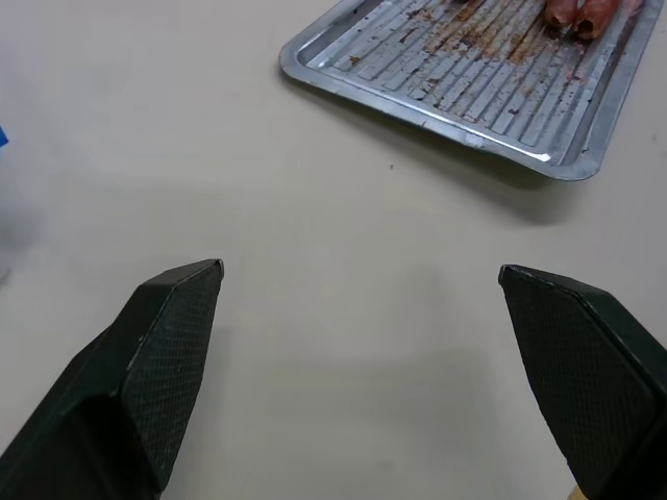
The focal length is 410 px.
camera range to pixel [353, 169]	16cm
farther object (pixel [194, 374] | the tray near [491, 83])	The tray near [491, 83]
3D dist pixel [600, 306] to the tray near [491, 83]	16cm
